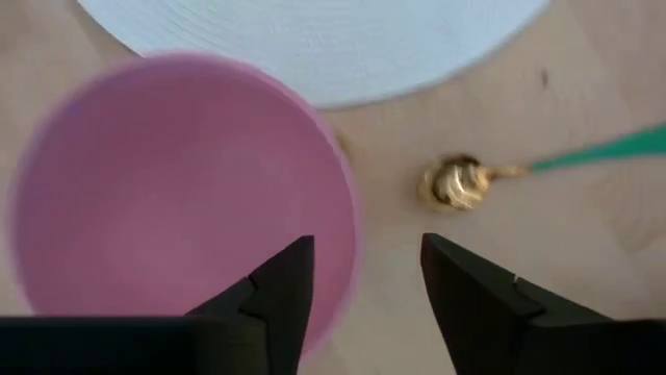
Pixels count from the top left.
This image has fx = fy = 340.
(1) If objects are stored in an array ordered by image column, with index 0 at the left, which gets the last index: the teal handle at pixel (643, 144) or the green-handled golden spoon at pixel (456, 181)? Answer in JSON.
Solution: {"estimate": "the teal handle"}
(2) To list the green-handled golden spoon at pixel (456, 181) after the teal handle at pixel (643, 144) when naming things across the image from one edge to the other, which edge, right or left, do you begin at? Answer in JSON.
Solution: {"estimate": "right"}
